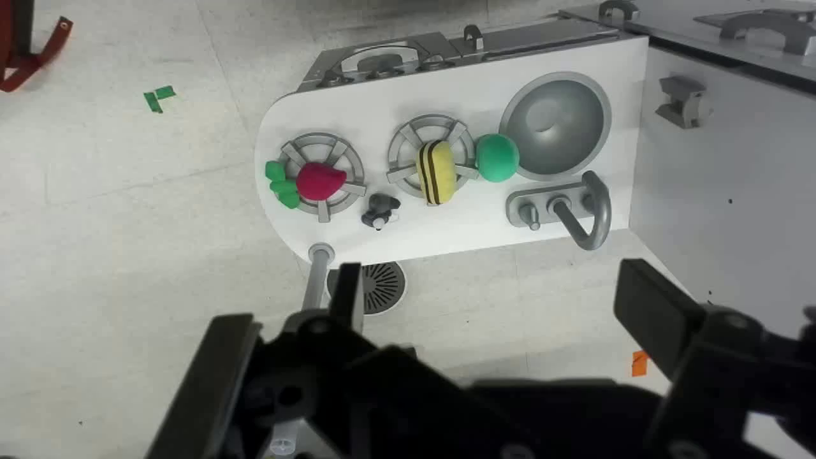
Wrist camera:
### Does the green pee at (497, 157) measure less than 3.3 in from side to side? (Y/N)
Y.

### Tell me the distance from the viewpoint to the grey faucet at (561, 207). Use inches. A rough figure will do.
28

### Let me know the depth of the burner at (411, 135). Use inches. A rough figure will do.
26

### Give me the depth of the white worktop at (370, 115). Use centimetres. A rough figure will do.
67

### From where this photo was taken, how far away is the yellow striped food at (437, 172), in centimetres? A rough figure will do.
64

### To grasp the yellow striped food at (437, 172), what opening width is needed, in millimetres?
52

